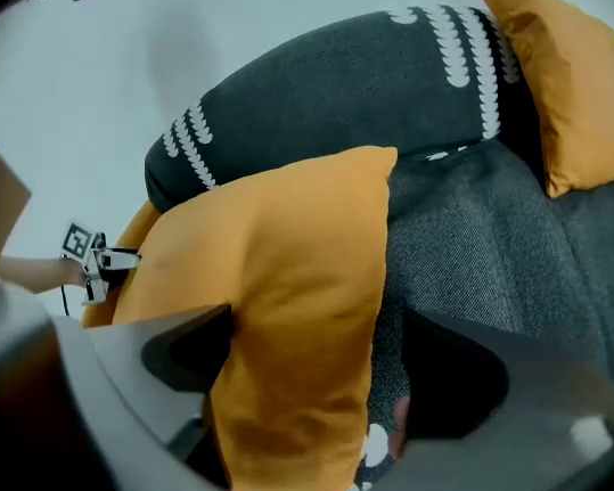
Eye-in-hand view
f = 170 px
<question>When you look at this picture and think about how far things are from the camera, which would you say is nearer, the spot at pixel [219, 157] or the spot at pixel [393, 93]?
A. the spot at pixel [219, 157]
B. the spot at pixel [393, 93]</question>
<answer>B. the spot at pixel [393, 93]</answer>
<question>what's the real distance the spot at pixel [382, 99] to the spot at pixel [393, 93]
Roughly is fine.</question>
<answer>2 cm</answer>
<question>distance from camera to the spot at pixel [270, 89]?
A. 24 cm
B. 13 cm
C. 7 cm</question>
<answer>A. 24 cm</answer>
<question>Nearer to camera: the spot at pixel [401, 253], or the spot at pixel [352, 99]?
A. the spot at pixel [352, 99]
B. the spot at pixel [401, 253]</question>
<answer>B. the spot at pixel [401, 253]</answer>
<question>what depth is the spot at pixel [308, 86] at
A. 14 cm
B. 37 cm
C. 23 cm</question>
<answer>C. 23 cm</answer>
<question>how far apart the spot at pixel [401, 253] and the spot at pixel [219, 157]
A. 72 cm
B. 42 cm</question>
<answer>B. 42 cm</answer>
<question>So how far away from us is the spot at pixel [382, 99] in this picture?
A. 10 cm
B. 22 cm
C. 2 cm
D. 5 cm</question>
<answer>B. 22 cm</answer>
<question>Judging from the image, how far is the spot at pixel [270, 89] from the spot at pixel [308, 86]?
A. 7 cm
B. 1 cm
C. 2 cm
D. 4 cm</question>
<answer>A. 7 cm</answer>
